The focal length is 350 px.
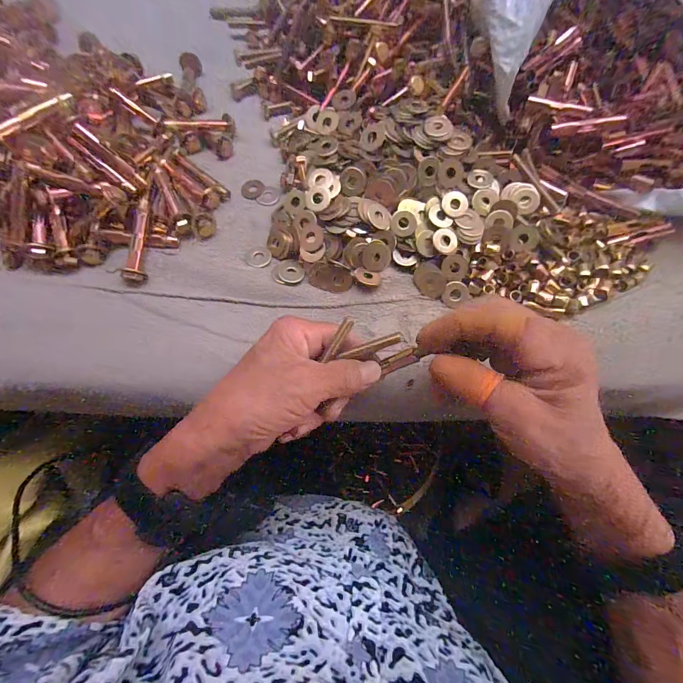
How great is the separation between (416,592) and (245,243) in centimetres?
31.4

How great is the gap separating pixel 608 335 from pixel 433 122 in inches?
8.47

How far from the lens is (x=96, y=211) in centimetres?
26.6

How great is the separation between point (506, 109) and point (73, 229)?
352mm

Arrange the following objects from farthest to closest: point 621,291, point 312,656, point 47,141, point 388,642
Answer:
point 621,291 → point 47,141 → point 388,642 → point 312,656

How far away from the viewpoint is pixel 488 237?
0.277m

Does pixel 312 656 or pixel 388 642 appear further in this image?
pixel 388 642

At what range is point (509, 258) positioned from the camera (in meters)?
0.274

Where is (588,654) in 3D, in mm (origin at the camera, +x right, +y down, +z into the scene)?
(168, 213, 234)

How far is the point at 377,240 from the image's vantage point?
10.95 inches

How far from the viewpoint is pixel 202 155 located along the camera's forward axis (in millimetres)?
318

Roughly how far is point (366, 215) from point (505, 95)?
14.4 cm

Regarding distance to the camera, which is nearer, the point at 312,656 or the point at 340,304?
the point at 312,656

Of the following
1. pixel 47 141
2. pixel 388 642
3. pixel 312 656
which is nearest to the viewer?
pixel 312 656

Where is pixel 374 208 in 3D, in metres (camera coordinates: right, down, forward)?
(0.026, -0.105, 0.273)

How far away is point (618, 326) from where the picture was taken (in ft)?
0.876

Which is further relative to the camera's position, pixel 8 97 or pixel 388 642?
pixel 8 97

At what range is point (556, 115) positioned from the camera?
0.275 m

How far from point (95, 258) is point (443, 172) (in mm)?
285

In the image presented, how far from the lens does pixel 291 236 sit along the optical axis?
282mm

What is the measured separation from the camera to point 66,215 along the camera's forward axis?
0.861ft

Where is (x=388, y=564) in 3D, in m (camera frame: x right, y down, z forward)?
(0.037, 0.178, 0.275)

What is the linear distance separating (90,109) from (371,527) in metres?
0.429
